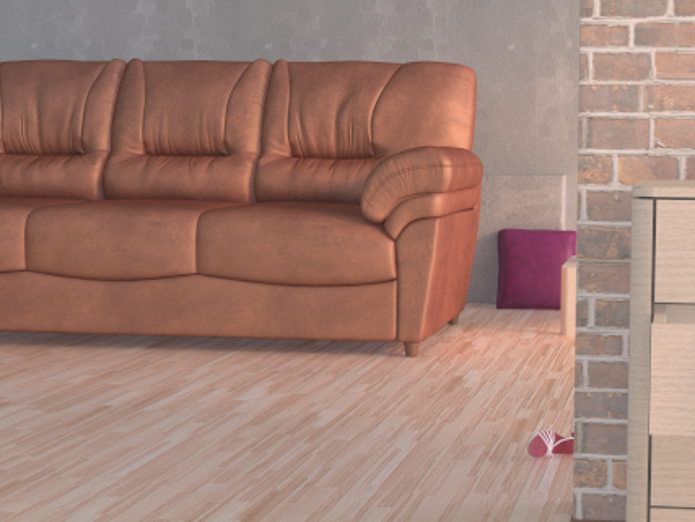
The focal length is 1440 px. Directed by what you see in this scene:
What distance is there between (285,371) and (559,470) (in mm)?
1446

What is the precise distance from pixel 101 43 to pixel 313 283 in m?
2.39

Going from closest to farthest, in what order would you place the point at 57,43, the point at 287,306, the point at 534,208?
the point at 287,306 → the point at 534,208 → the point at 57,43

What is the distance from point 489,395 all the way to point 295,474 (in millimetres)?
992

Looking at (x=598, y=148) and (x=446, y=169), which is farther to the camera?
(x=446, y=169)

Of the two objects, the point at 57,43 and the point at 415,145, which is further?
the point at 57,43

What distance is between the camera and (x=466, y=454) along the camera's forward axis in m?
3.09

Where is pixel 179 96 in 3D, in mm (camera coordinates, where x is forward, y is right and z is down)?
(5332, -599, -594)

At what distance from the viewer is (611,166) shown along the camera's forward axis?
2409 millimetres

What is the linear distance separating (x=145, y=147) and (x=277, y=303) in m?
1.10

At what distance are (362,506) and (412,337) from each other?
1826mm

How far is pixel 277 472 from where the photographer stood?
295cm

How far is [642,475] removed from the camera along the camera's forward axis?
1.99 metres

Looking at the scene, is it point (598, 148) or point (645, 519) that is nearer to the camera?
point (645, 519)

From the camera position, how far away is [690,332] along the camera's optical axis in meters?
1.75

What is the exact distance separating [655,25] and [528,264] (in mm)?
3435

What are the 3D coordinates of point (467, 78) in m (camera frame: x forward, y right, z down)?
(5.21, 0.44, -0.66)

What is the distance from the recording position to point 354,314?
450 centimetres

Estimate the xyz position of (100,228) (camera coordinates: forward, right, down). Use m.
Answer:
(4.65, -0.77, -0.10)

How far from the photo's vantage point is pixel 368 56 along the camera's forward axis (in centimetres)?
620

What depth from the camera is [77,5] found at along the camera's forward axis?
21.2 feet

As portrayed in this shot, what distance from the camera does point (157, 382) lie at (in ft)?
13.3

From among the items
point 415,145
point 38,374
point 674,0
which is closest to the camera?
point 674,0
